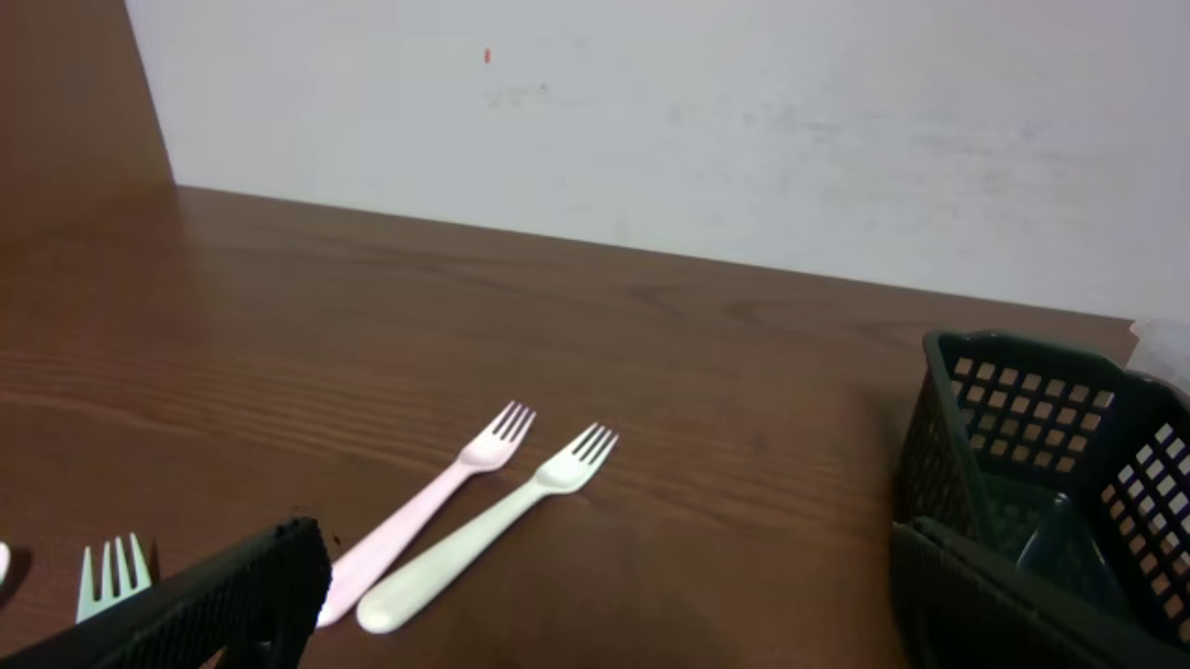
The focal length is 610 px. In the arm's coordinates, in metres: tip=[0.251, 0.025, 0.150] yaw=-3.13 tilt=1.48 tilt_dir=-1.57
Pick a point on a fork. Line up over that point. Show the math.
Fork: at (402, 593)
Spot straight below the gripper: below the picture
Offset right in the picture ≈ -0.068 m
Offset up in the picture ≈ 0.099 m
Picture right, in the arm's axes = (cos(yaw), sin(yaw)) = (cos(-3.13), sin(-3.13)) = (-1.000, -0.012)
Picture up, in the arm's axes = (-sin(yaw), cos(yaw)) = (0.012, -1.000)
Move = offset right × picture right + offset up × picture up = -0.068 × (-1.000, -0.012) + 0.099 × (0.012, -1.000) = (0.069, -0.098) m
Goal = tip + move = (0.251, 0.025) + (0.069, -0.098) = (0.320, -0.073) m
Distance to move = √(0.069² + (-0.098)²) = 0.120 m
Lined up before moving (within 0.02 m)? 0.120 ≥ 0.02, so no
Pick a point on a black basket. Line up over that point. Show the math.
Black basket: at (1047, 452)
Spot straight below the gripper: below the picture
Offset right in the picture ≈ 0.271 m
Offset up in the picture ≈ 0.196 m
Picture right, in the arm's axes = (cos(yaw), sin(yaw)) = (cos(-3.13), sin(-3.13)) = (-1.000, -0.012)
Picture up, in the arm's axes = (-sin(yaw), cos(yaw)) = (0.012, -1.000)
Move = offset right × picture right + offset up × picture up = 0.271 × (-1.000, -0.012) + 0.196 × (0.012, -1.000) = (-0.269, -0.199) m
Goal = tip + move = (0.251, 0.025) + (-0.269, -0.199) = (-0.018, -0.174) m
Distance to move = √((-0.269)² + (-0.199)²) = 0.335 m
Lined up before moving (within 0.02 m)? 0.335 ≥ 0.02, so no
